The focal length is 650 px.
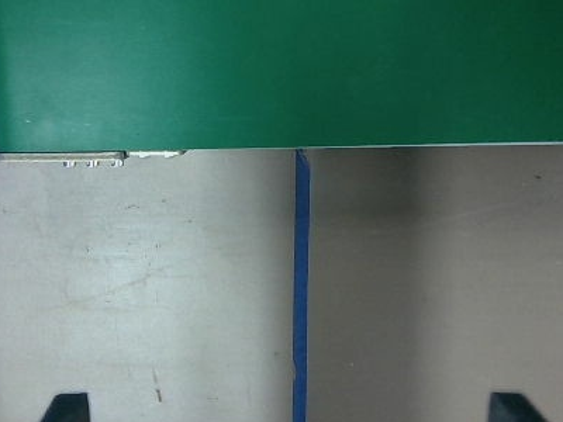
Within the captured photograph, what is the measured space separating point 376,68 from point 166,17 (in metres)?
0.123

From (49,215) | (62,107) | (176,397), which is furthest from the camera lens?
(176,397)

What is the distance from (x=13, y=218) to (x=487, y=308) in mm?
340

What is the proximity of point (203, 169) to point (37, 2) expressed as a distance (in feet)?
0.501

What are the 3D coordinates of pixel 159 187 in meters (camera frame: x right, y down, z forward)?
(-0.084, -0.016, 0.448)

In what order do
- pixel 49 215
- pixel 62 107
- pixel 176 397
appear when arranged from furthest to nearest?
pixel 176 397 > pixel 49 215 > pixel 62 107

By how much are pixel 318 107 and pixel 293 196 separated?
9.5 cm

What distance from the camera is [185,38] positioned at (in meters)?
0.364

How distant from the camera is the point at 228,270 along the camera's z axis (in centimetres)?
46.3

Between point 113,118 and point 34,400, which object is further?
point 34,400

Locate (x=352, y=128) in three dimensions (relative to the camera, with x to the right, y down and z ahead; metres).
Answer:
(0.041, -0.047, 0.376)

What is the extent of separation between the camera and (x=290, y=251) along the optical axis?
46.1 cm

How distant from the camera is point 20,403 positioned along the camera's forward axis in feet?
1.565

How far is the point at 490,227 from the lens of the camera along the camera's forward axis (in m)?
0.463

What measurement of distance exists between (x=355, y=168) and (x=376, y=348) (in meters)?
0.132

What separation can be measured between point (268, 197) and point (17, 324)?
20.2 cm

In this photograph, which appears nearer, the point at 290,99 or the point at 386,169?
the point at 290,99

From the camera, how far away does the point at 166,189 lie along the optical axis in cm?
44.8

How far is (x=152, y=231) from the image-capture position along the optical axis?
1.491ft

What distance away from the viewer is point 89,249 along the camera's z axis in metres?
0.455

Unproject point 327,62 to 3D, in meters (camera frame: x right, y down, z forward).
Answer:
(0.026, -0.085, 0.369)

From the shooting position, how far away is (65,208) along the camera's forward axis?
1.471 ft

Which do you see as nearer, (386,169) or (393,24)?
(393,24)
